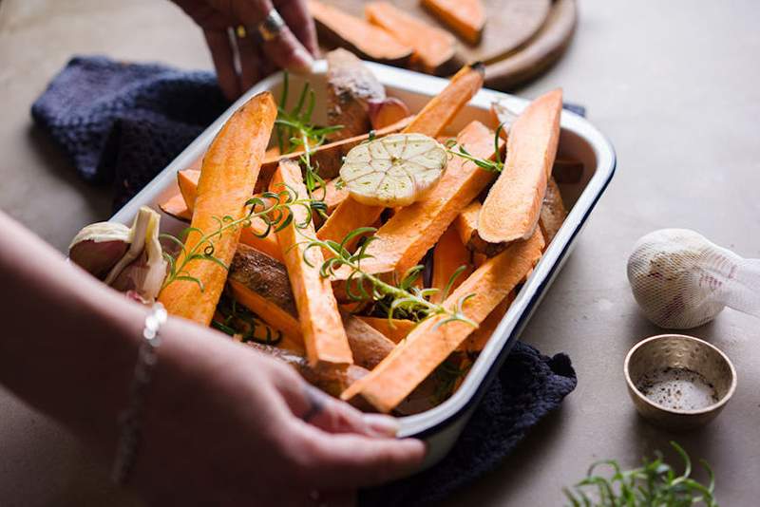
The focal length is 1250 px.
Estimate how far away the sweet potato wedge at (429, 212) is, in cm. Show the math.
Opposite edges: (493, 131), (374, 273)
True size ≈ 10.5 cm
Size in pixels = √((493 - 374)² + (273 - 131)²) = 185 px
Distance = focal length × true size / size in pixels = 1250 × 10.5 / 185 = 70.9 cm
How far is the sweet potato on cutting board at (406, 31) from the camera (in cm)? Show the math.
Opposite edges: (373, 1), (446, 63)
True size ≈ 7.4 cm
Size in pixels = √((446 - 373)² + (63 - 1)²) = 96 px
Distance = focal length × true size / size in pixels = 1250 × 7.4 / 96 = 96.4 cm
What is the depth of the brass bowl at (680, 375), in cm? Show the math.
Opposite edges: (625, 381), (737, 381)
True size ≈ 6.2 cm
Size in pixels = 737 - 625 = 112 px
Distance = focal length × true size / size in pixels = 1250 × 6.2 / 112 = 69.2 cm
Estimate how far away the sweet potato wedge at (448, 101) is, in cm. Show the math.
Opposite edges: (482, 65), (416, 133)
True size ≈ 5.8 cm
Size in pixels = √((482 - 416)² + (133 - 65)²) = 95 px
Distance = focal length × true size / size in pixels = 1250 × 5.8 / 95 = 76.3 cm
